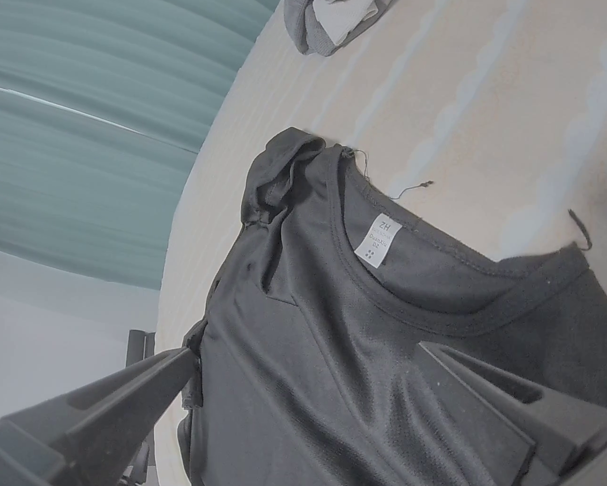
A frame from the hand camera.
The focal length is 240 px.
depth of the spot at pixel column 133, row 70
In cm, please. Number only. 99.0
depth of the spot at pixel column 427, row 363
In cm, please. Number only. 8.4
depth of the spot at pixel column 396, row 303
In cm, please. Number only. 13.6
depth of the spot at pixel column 283, row 128
In cm, please. Number only. 32.8
depth of the spot at pixel column 494, row 72
In cm, please. Number only. 10.6
